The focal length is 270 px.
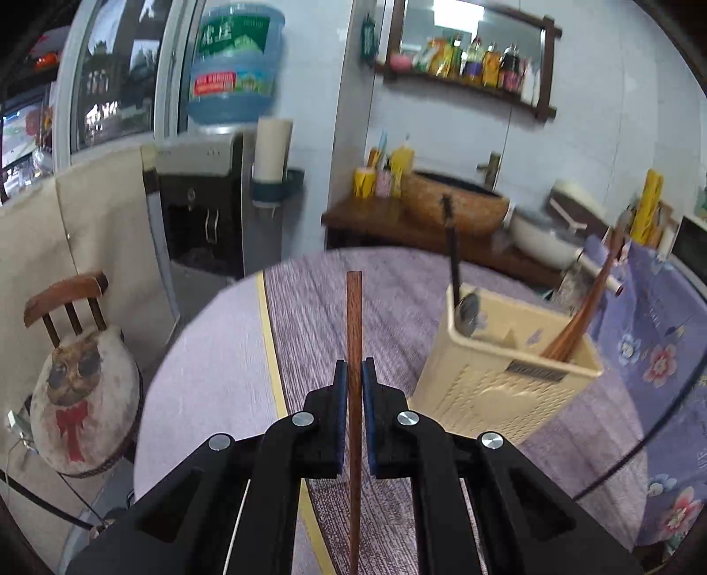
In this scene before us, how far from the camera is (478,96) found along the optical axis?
801 mm

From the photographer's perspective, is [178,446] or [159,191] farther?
[159,191]

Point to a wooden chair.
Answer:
(75,354)

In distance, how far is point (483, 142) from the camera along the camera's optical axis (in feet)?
2.973

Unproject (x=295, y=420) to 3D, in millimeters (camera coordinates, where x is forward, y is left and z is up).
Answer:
(77, 18, -38)

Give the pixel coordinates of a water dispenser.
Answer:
[212, 212]

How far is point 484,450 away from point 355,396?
6.3 cm

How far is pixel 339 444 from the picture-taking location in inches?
2.77

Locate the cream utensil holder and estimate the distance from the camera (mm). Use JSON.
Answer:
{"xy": [495, 381], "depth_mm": 169}

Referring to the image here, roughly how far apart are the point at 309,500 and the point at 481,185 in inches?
42.56

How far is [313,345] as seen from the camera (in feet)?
1.143

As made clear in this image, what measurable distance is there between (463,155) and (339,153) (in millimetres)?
549

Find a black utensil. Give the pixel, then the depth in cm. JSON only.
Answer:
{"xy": [455, 270], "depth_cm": 20.0}

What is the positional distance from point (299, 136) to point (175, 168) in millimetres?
391

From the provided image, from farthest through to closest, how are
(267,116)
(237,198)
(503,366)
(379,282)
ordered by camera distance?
(267,116) → (237,198) → (379,282) → (503,366)

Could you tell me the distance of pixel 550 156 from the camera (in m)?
0.831

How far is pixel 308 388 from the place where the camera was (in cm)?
29.5

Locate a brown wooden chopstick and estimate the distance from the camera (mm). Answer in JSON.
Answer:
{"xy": [354, 319], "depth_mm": 115}

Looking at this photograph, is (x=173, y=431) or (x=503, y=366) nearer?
(x=503, y=366)

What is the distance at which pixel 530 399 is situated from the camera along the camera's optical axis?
170 mm

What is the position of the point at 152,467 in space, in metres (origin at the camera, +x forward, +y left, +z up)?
(0.170, 0.199, -0.167)

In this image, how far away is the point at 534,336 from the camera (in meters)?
0.211
